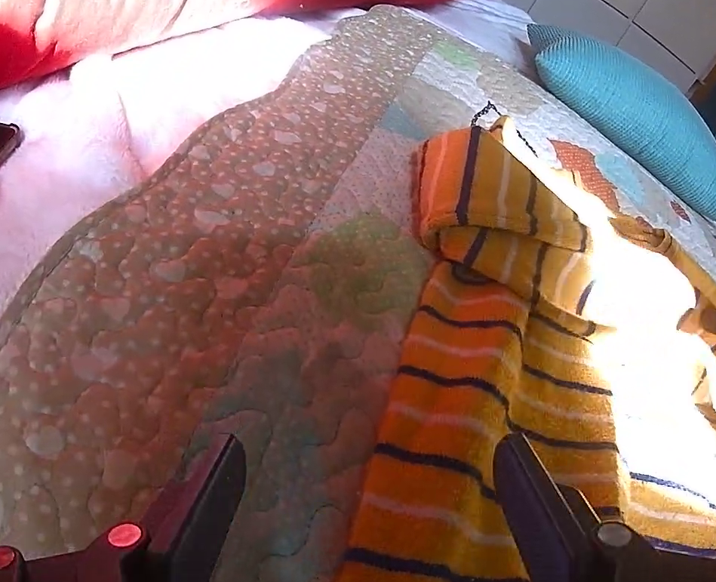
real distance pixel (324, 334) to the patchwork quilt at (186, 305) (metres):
0.062
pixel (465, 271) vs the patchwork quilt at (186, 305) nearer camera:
patchwork quilt at (186, 305)
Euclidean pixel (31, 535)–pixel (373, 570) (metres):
0.113
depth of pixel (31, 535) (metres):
0.105
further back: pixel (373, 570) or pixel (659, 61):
pixel (659, 61)
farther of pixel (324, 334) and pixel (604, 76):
pixel (604, 76)
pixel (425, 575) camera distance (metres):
0.130
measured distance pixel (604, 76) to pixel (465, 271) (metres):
0.518
